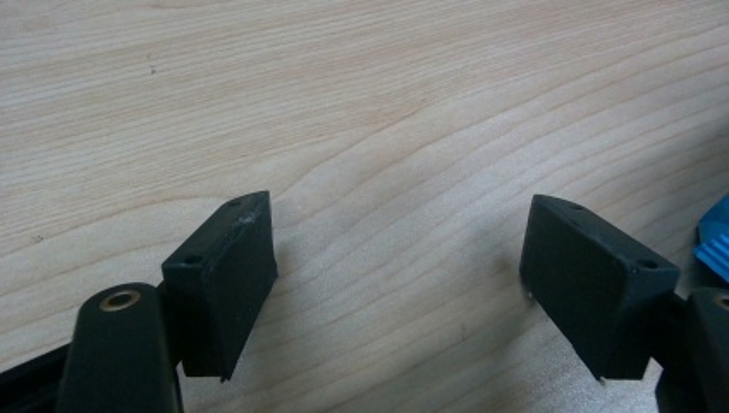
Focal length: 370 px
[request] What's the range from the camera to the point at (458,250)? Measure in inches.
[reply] ~4.1in
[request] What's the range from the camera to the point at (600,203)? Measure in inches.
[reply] ~4.4in
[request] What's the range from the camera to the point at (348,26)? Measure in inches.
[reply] ~5.9in
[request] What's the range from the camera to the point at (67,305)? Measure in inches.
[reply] ~3.8in
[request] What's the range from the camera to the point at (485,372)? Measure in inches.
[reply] ~3.5in
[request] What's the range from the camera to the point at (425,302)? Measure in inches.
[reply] ~3.9in
